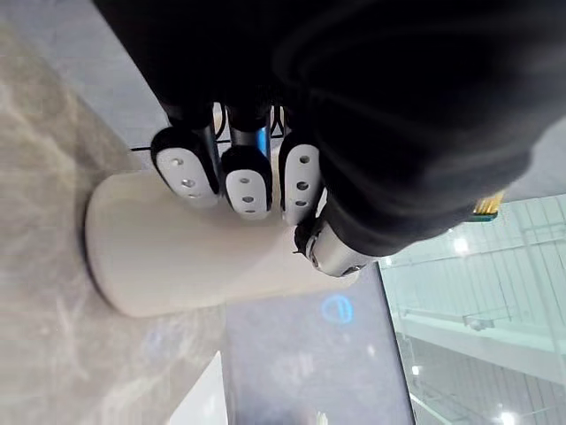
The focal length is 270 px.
Is the surface at (x=198, y=150) at a shallower depth than the surface at (x=208, y=235)?
Yep
Depth to the surface at (x=262, y=290), please. Roughly is fine.
123 mm
Depth estimate for the surface at (x=70, y=351), please. Roughly is fine.
79 mm
